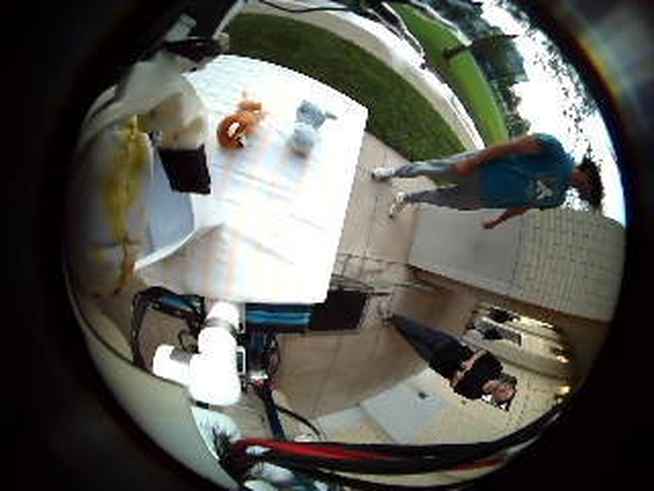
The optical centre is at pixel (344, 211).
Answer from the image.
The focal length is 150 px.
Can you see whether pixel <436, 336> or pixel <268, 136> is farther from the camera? Pixel <436, 336>
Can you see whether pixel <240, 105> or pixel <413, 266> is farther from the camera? Pixel <413, 266>
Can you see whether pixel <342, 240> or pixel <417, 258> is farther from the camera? Pixel <417, 258>
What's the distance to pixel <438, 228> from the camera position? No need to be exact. ~1.5 meters
